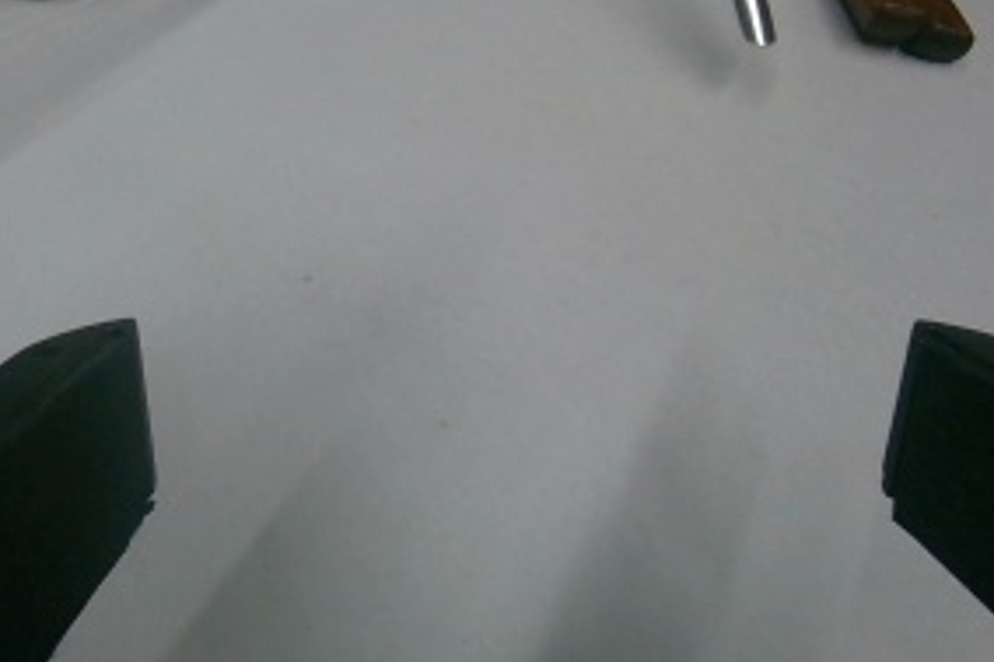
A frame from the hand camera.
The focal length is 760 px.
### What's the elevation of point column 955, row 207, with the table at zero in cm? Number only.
0.0

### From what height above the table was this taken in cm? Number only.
12.1

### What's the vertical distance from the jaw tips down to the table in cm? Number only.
2.7

